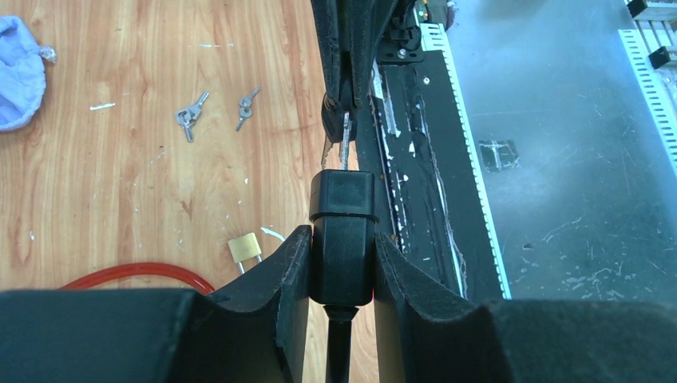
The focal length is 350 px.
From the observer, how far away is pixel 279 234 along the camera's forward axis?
0.393m

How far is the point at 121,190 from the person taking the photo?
1.228 ft

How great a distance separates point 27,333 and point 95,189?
415mm

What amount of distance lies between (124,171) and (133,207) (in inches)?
1.74

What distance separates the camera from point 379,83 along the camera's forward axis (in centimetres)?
47.6

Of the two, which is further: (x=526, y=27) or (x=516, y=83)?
(x=526, y=27)

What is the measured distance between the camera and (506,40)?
0.541m

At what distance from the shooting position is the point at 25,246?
1.125 ft

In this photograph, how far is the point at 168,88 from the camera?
1.366 ft

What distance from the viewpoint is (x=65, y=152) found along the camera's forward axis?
0.374 metres

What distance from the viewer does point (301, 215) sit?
0.404 metres

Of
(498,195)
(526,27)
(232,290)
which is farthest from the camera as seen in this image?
(526,27)

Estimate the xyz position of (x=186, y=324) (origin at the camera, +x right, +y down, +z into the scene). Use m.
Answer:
(-0.017, 0.014, 0.037)

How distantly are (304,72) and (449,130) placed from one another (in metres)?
0.211

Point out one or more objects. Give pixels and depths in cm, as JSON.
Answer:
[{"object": "table", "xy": [120, 183], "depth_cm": 37.6}]

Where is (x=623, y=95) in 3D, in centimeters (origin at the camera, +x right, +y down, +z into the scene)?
(45.7, -16.3, 55.7)

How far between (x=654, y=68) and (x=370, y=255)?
0.742 m
